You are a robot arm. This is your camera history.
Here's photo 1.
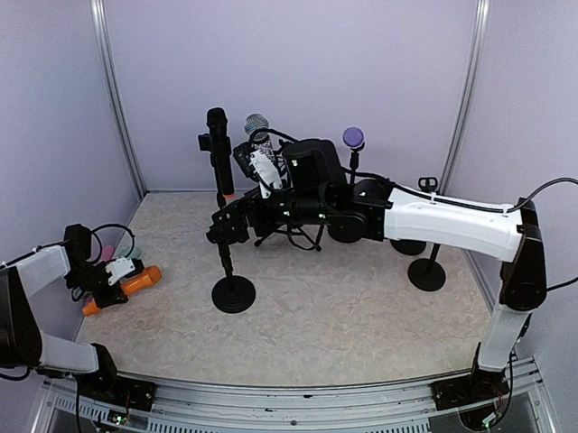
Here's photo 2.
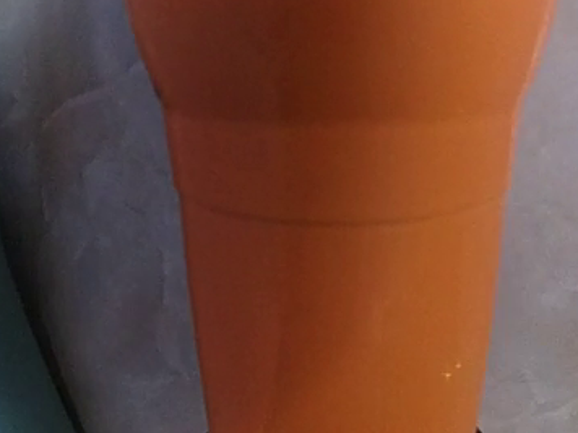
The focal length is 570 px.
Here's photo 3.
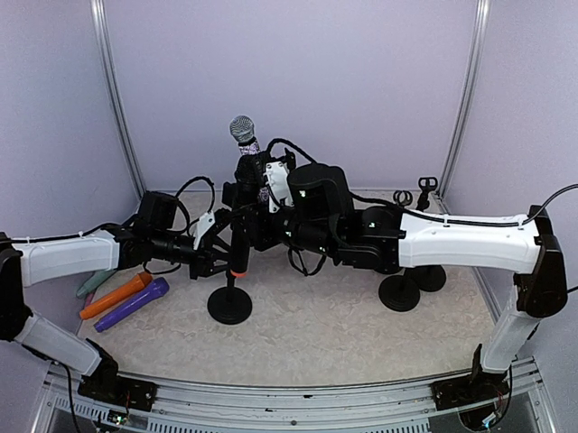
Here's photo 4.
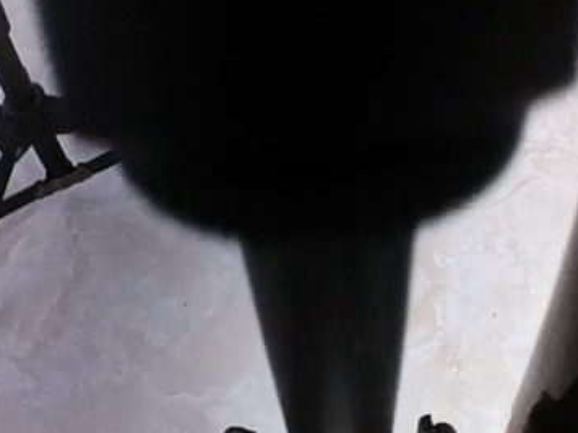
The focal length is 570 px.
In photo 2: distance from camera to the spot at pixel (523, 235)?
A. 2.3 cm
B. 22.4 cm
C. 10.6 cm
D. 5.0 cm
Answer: C. 10.6 cm
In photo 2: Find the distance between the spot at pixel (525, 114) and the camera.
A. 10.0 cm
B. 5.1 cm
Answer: A. 10.0 cm
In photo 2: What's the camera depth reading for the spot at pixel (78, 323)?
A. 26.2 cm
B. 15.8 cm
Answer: B. 15.8 cm
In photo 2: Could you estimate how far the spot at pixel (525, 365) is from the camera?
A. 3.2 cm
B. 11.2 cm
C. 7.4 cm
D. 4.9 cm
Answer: B. 11.2 cm
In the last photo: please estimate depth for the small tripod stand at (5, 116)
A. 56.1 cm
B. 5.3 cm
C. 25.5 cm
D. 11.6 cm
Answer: C. 25.5 cm
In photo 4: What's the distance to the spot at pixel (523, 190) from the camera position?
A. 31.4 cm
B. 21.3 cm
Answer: A. 31.4 cm
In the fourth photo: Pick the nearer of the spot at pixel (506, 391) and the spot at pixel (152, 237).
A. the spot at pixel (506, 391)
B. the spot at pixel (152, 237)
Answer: A. the spot at pixel (506, 391)
